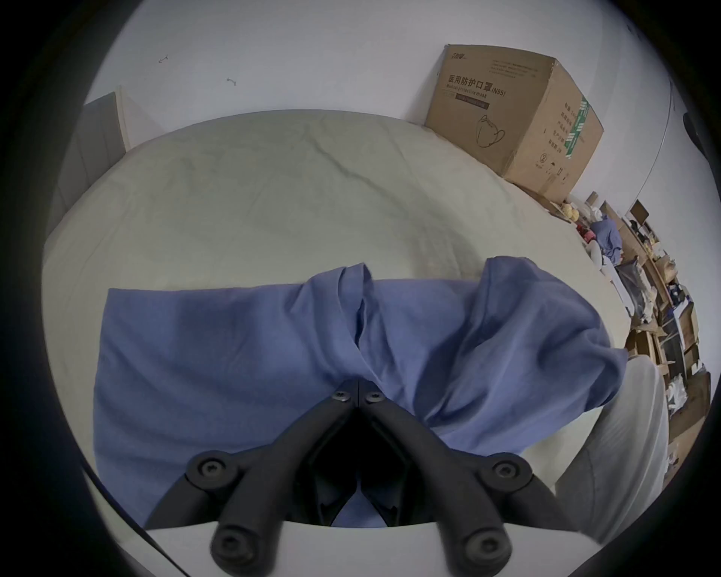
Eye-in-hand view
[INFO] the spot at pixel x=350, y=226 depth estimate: 8 in.
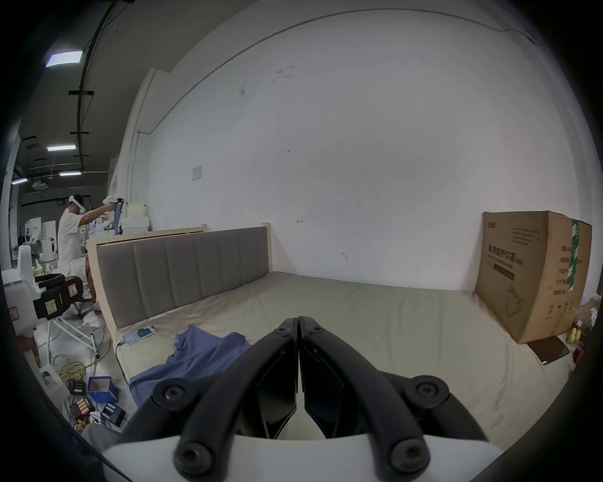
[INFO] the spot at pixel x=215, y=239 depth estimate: 37 in.
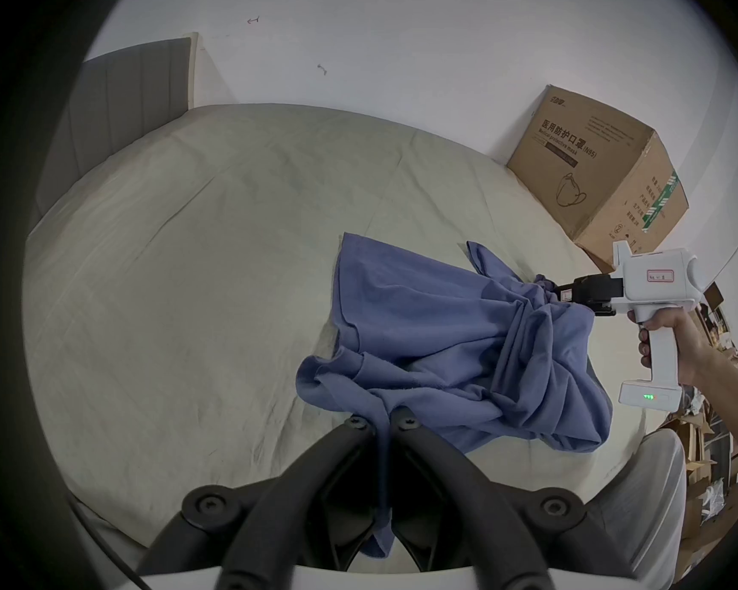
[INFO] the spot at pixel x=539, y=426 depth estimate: 6 in.
